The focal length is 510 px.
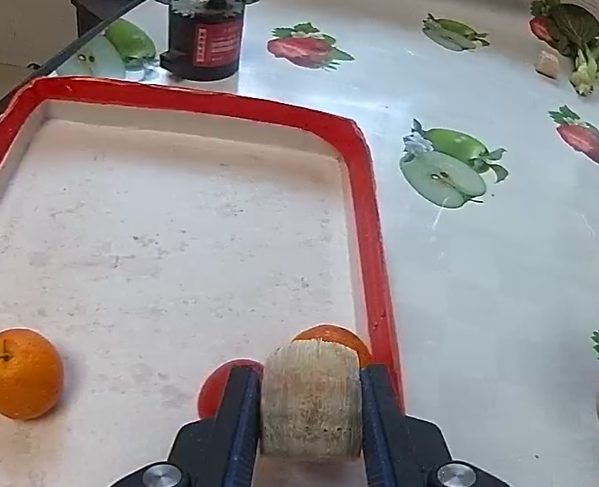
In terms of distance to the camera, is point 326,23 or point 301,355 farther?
point 326,23

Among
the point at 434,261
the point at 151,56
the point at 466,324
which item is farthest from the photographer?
the point at 151,56

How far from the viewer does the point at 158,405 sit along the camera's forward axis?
0.633 feet

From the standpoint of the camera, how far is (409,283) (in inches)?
10.44

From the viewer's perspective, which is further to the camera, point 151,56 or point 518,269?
point 151,56

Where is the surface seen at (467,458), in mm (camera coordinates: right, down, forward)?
(74, 95, 201)

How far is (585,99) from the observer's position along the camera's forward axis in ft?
1.565

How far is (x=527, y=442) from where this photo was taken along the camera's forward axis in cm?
20.9

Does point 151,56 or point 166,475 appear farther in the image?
point 151,56

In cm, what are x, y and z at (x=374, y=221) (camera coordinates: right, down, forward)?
(3.7, -1.1, 25.2)

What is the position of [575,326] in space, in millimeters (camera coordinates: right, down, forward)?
(159, 48, 260)

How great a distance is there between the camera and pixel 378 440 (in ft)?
0.314

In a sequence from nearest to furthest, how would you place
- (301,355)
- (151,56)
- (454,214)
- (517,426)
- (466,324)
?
(301,355), (517,426), (466,324), (454,214), (151,56)

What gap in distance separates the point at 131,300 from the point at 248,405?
0.132 metres

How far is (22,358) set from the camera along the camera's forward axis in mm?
164

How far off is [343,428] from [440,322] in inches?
5.92

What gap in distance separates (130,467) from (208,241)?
120mm

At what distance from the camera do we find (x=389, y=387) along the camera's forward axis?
0.112 m

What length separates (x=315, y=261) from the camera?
26.0cm

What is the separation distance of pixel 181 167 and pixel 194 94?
45mm

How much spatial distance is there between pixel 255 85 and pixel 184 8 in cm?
8.1

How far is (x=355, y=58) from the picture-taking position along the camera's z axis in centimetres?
42.8

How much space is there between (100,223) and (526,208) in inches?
10.56
